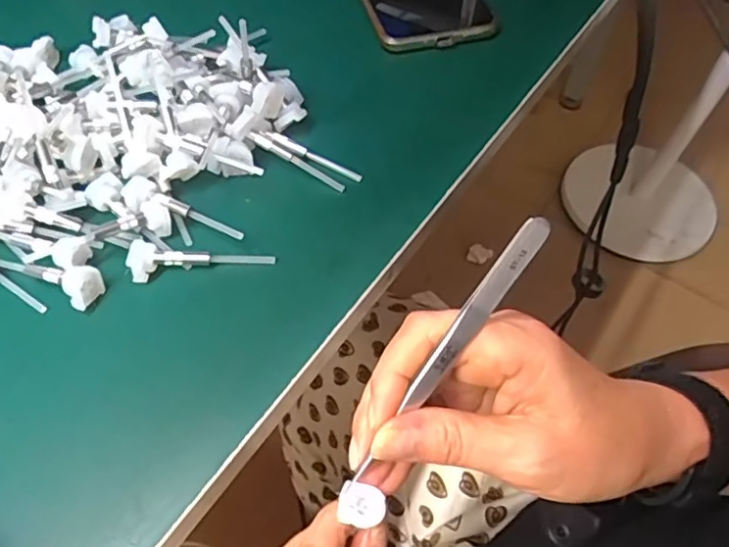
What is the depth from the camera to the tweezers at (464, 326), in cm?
23.5
